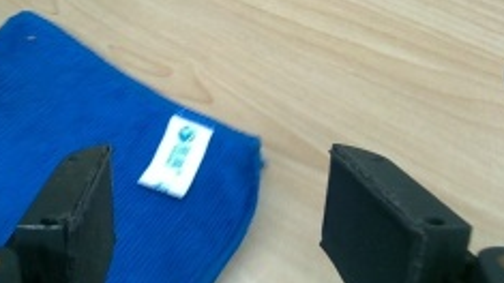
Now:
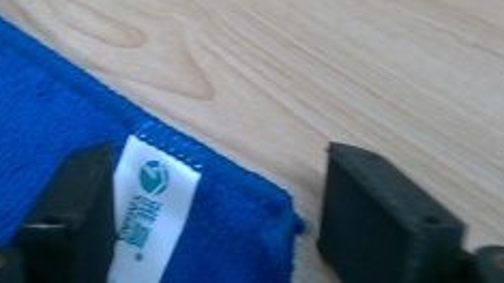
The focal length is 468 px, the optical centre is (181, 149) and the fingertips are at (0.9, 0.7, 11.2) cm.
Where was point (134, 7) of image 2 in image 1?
[163, 55]
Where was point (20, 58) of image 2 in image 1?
[105, 76]
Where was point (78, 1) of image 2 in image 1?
[130, 51]
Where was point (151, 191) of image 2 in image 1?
[185, 141]
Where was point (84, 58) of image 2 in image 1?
[141, 79]
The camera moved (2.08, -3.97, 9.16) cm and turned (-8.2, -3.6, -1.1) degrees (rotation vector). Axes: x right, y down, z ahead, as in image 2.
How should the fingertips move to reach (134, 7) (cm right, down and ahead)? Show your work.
Match in image 1: (163, 55)
Lens distortion: small
Without the rotation = (163, 55) rotated by (8.2, 3.6, 1.1) degrees = (195, -17)
Parallax in x = 195 - 134 = 61 px
Pixels from centre = 195 - 181 = 14 px
Depth = (focal length * move right - pixels from centre * move ahead) / parallax = (468 * 2.08 - 14 * 9.16) / 61 = (973.44 - 128.24) / 61 = 845.2 / 61 = 13.9 cm
Right of the camera = (x - centre x) * depth / focal length = (134 - 181) * 13.9 / 468 = -1.4 cm
Down from the camera = (y - centre y) * depth / focal length = (7 - 149) * 13.9 / 468 = -4.2 cm
From the fingertips = (right, down, depth) - fingertips = (-1.4, -4.2, 13.9) - (0.9, 0.7, 11.2) = (-2.3, -4.9, 2.7) cm
Would closing now pinch that exact spot? no
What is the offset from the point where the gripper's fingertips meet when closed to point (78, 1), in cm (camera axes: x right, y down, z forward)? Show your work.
Match in image 1: (130, 51)
Lens distortion: small
Without the rotation = (130, 51) rotated by (8.2, 3.6, 1.1) degrees = (161, -22)
Parallax in x = 161 - 78 = 83 px
Pixels from centre = 161 - 181 = -20 px
Depth = (focal length * move right - pixels from centre * move ahead) / parallax = (468 * 2.08 - (-20) * 9.16) / 83 = (973.44 - (-183.2)) / 83 = 1156.64 / 83 = 13.9 cm
Right of the camera = (x - centre x) * depth / focal length = (78 - 181) * 13.9 / 468 = -3.1 cm
Down from the camera = (y - centre y) * depth / focal length = (1 - 149) * 13.9 / 468 = -4.4 cm
From the fingertips = (right, down, depth) - fingertips = (-3.1, -4.4, 13.9) - (0.9, 0.7, 11.2) = (-4.0, -5.1, 2.7) cm
Would closing now pinch that exact spot? no
